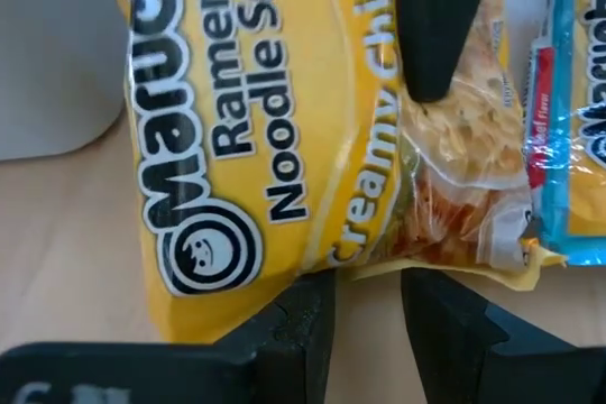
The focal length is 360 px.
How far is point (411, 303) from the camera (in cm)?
9.3
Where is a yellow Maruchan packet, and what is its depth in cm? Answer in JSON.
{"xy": [311, 174], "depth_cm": 8.4}
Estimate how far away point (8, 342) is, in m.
0.119
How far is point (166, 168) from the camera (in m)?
0.079
